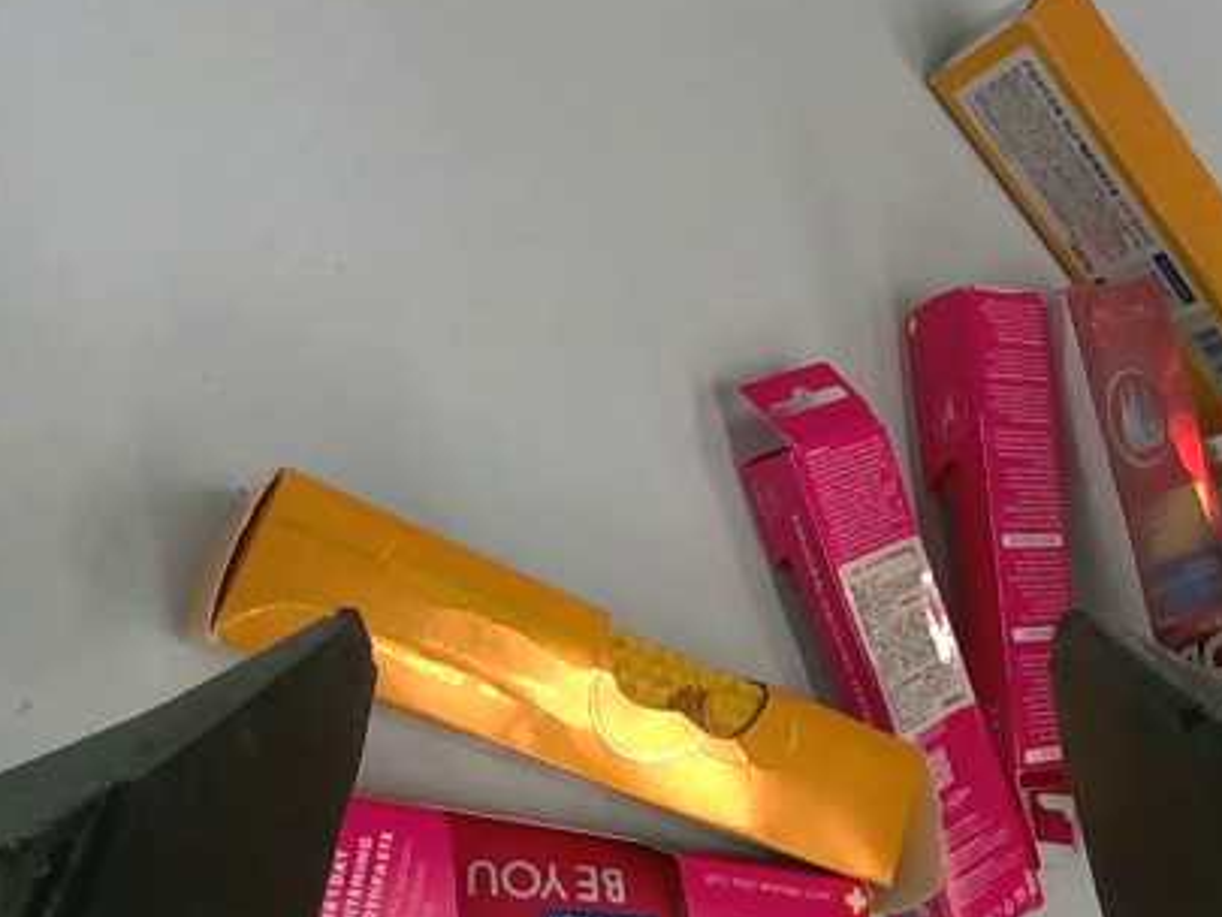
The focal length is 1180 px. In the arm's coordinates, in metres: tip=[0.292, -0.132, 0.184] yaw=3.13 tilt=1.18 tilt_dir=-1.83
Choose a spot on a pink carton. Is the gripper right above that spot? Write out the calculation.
Pink carton: at (825, 490)
Going straight down, the gripper lands at: (412, 698)
Gap right in the picture ≈ 0.123 m
Gap up in the picture ≈ 0.064 m
Picture right, in the arm's axes = (cos(yaw), sin(yaw)) = (cos(3.13), sin(3.13)) = (-1.000, 0.012)
Picture up, in the arm's axes = (-sin(yaw), cos(yaw)) = (-0.012, -1.000)
Move = gap right × picture right + gap up × picture up = 0.123 × (-1.000, 0.012) + 0.064 × (-0.012, -1.000) = (-0.124, -0.063) m
New position = tip + move = (0.292, -0.132) + (-0.124, -0.063) = (0.168, -0.195) m
Distance to move = √((-0.124)² + (-0.063)²) = 0.139 m
Lined up (within 0.02 m)? 0.139 ≥ 0.02, so no
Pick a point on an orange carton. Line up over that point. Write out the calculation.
Orange carton: at (484, 650)
Going straight down, the gripper lands at: (412, 698)
Gap right in the picture ≈ 0.015 m
Gap up in the picture ≈ 0.011 m
Picture right, in the arm's axes = (cos(yaw), sin(yaw)) = (cos(3.13), sin(3.13)) = (-1.000, 0.012)
Picture up, in the arm's axes = (-sin(yaw), cos(yaw)) = (-0.012, -1.000)
Move = gap right × picture right + gap up × picture up = 0.015 × (-1.000, 0.012) + 0.011 × (-0.012, -1.000) = (-0.015, -0.011) m
New position = tip + move = (0.292, -0.132) + (-0.015, -0.011) = (0.277, -0.143) m
Distance to move = √((-0.015)² + (-0.011)²) = 0.019 m
Already lined up (within 0.02 m)? 0.019 < 0.02, so yes
